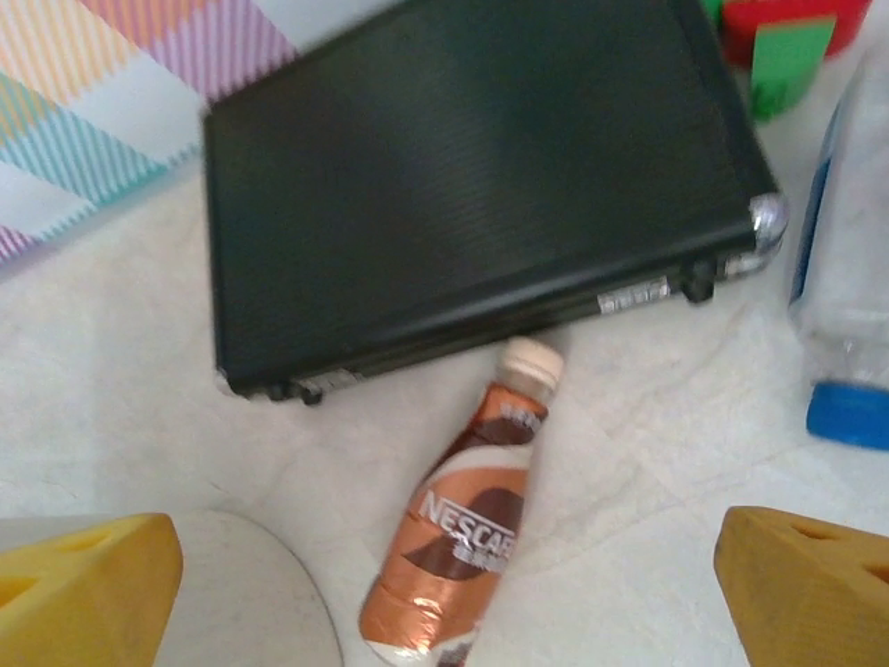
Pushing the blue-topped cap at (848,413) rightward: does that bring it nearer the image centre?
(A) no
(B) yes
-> (A)
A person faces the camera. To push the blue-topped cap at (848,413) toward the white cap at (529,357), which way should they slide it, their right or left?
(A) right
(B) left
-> (A)
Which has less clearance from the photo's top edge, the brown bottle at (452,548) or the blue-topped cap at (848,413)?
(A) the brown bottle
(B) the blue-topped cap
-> (B)
